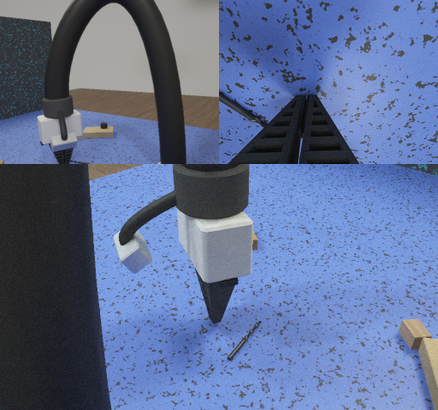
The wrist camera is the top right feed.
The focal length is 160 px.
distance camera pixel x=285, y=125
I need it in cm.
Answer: ~9.1cm.
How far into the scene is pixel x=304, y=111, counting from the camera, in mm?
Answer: ~105mm.
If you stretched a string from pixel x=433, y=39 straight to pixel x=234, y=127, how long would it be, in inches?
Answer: ~6.4in.
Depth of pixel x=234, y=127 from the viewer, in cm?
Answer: ~13.9cm.
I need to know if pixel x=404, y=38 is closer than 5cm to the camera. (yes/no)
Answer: No.
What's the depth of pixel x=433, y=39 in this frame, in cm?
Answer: ~9.7cm.
